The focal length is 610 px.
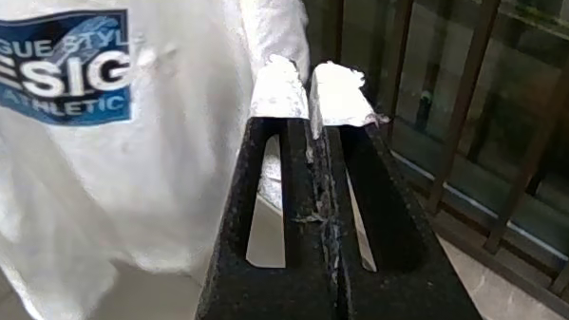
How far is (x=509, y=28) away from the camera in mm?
859

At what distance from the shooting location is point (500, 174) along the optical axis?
1087mm

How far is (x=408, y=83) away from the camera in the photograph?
1089mm

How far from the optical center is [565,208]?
1035 millimetres

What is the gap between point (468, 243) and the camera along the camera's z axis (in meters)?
1.18

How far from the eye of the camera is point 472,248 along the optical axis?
3.845ft

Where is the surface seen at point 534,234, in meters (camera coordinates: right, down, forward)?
(0.438, 0.127, 1.116)

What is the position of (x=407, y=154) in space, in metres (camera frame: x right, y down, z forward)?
(0.237, -0.014, 1.203)

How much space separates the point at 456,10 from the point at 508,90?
150 millimetres

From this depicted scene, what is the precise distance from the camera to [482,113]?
40.02 inches

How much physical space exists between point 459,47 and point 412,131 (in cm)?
25.4

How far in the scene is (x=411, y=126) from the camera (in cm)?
116.5

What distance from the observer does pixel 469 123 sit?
1.05 m

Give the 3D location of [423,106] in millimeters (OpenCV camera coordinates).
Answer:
(246, -97, 1103)
